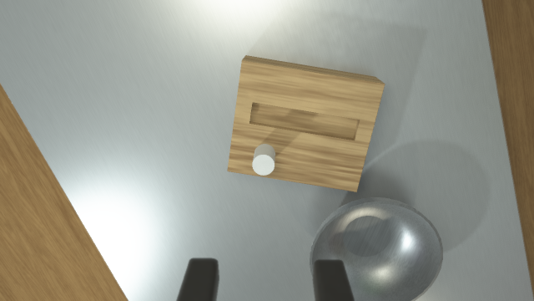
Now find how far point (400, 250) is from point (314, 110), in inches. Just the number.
9.2
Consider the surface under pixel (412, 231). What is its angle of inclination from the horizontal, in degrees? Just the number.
45
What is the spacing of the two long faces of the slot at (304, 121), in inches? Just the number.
0.9
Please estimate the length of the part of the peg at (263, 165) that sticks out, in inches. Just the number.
1.3
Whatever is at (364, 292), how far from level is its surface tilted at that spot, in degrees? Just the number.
60
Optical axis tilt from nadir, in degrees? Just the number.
20
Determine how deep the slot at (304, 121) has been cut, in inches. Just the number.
0.4
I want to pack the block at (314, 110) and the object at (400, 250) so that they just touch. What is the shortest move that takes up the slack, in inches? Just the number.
0.5
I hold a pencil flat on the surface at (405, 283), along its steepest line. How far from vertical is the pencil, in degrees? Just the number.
27
